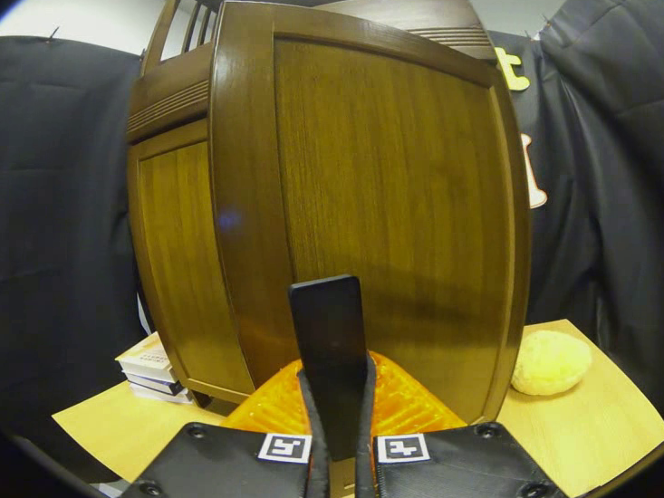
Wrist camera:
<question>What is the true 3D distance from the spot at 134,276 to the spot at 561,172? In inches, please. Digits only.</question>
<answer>67.0</answer>
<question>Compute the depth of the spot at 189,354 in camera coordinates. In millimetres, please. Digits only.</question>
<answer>433</answer>
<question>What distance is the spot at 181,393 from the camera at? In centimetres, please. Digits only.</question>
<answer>52.5</answer>
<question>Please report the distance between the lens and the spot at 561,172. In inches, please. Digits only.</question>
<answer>32.5</answer>
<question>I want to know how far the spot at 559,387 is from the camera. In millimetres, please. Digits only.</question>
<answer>378</answer>
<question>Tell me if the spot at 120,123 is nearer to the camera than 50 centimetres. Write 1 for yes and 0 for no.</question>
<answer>0</answer>
